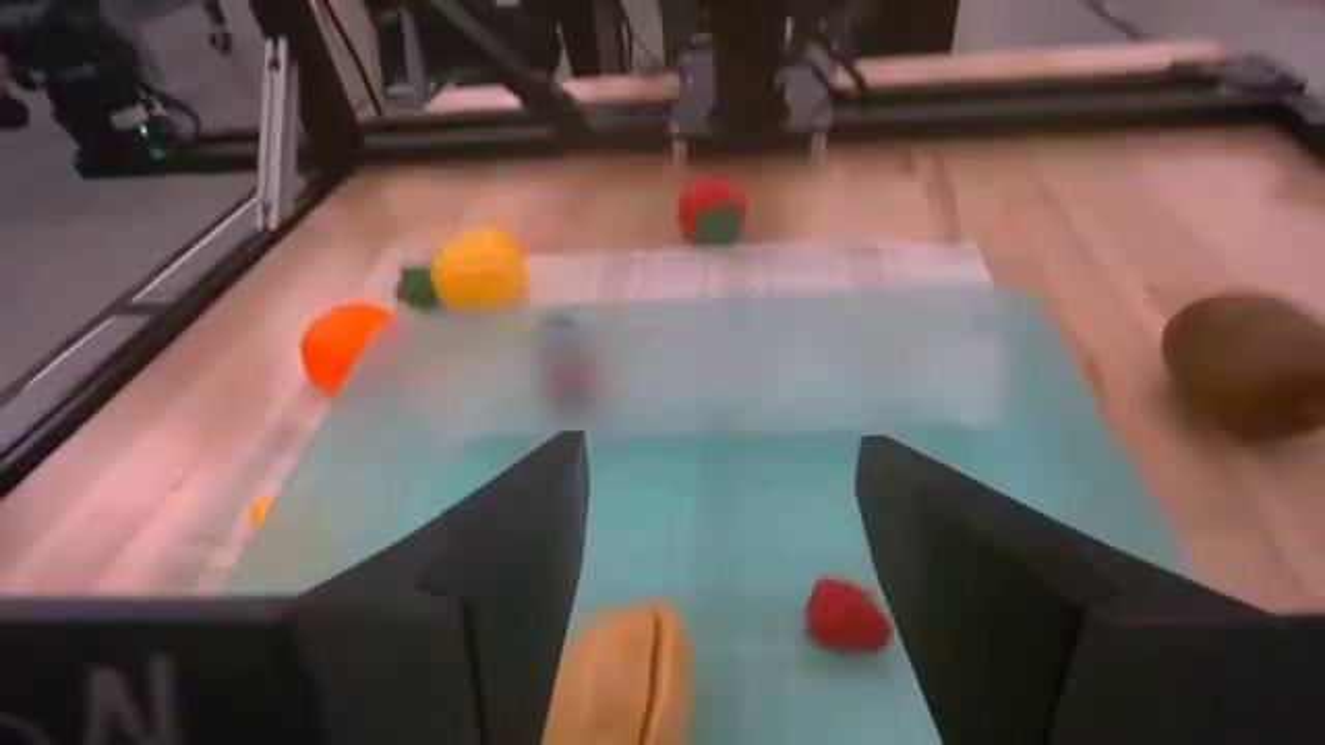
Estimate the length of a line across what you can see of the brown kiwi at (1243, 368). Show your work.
Real size ≈ 5.8 cm
Opposite edges: (1243, 292), (1243, 437)
Size in pixels = 437 - 292 = 145 px
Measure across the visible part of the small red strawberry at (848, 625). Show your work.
Real size ≈ 2.2 cm
Opposite edges: (848, 582), (848, 652)
Size in pixels = 652 - 582 = 70 px
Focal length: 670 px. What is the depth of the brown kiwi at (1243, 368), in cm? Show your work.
Distance from the camera = focal length * real size / size in pixels = 670 * 5.8 / 145 = 26.8 cm
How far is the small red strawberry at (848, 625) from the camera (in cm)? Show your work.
Distance from the camera = focal length * real size / size in pixels = 670 * 2.2 / 70 = 21.1 cm
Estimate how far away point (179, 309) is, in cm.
44.0
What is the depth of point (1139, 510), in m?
0.180
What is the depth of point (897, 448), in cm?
9.8
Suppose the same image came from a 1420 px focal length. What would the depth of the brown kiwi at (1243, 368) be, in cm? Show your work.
Distance from the camera = focal length * real size / size in pixels = 1420 * 5.8 / 145 = 56.8 cm
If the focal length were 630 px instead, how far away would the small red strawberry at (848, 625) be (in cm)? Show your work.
Distance from the camera = focal length * real size / size in pixels = 630 * 2.2 / 70 = 19.8 cm
